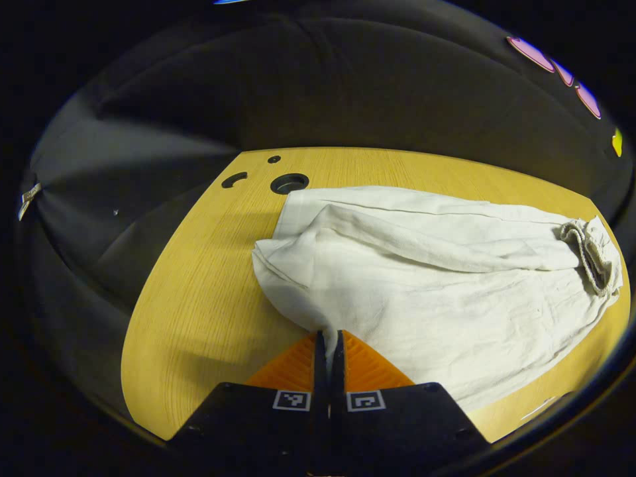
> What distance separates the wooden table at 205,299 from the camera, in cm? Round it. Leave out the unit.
17
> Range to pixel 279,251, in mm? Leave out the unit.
182
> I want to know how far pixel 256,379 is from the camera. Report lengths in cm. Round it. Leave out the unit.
7
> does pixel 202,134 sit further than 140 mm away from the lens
Yes
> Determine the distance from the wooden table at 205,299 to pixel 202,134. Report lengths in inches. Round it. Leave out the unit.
13
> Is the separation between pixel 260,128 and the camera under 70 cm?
Yes
